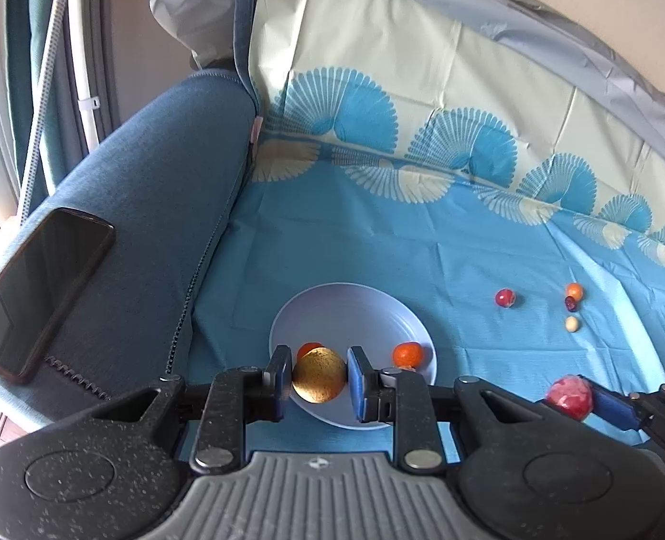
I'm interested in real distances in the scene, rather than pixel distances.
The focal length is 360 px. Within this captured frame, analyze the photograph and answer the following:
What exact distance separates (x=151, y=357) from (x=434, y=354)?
31.2cm

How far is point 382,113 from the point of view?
0.66 meters

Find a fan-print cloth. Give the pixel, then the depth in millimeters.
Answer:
(427, 107), 654 millimeters

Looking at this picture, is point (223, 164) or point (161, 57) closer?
point (223, 164)

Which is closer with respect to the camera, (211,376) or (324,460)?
(324,460)

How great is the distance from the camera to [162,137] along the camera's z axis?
0.40 m

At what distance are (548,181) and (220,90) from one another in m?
0.76

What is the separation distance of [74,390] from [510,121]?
846 millimetres

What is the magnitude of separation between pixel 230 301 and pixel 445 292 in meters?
0.32

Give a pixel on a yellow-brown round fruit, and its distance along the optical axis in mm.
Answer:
[318,375], 133 mm

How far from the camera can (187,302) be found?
37.6 cm

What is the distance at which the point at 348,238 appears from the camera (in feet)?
1.87

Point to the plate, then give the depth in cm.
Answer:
(355, 305), 45.8 cm

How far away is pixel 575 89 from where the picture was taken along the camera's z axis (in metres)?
0.60

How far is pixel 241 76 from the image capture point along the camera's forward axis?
0.61 meters

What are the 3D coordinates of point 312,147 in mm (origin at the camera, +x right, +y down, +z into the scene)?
(-41, -251, 699)

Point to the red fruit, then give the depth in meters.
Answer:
(571, 397), 0.161 meters

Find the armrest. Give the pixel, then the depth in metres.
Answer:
(150, 198), 0.332 metres

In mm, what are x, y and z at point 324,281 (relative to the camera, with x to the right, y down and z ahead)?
(-11, 16, 495)

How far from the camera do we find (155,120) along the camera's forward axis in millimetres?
427

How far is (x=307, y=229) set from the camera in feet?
1.85

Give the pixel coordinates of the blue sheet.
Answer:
(427, 255)
